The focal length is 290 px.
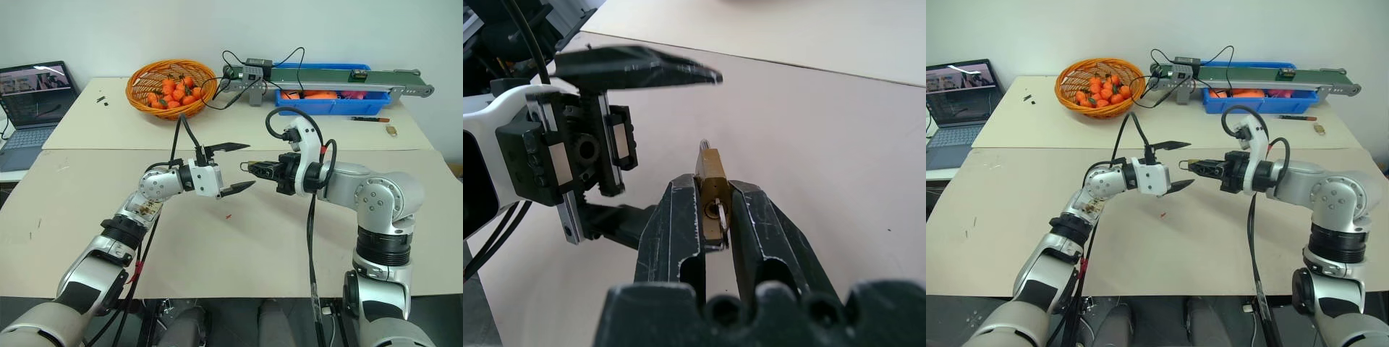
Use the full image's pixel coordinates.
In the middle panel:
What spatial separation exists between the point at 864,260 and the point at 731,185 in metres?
0.128

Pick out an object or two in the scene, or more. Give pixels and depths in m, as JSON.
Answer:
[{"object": "brass padlock", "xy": [710, 189], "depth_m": 0.095}]

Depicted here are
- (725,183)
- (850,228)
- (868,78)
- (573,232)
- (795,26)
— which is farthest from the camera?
(795,26)

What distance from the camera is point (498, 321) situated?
0.278 metres

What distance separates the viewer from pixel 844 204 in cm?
19.3

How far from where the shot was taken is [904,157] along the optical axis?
194mm

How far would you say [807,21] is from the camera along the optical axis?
309mm

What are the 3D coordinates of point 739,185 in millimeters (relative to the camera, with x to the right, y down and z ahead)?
(16, 4, 95)

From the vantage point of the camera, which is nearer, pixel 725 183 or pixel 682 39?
pixel 725 183

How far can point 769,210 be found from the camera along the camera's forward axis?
0.250 ft

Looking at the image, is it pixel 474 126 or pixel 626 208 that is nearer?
pixel 474 126

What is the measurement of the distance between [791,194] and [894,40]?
0.555 feet

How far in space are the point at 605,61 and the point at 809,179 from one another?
162mm

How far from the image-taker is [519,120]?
0.131 m

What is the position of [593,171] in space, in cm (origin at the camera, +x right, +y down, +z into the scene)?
(-5.1, -0.1, 15.2)

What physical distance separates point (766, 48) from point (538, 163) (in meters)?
0.275

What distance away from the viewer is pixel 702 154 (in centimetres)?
11.9

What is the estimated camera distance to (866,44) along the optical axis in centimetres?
25.9
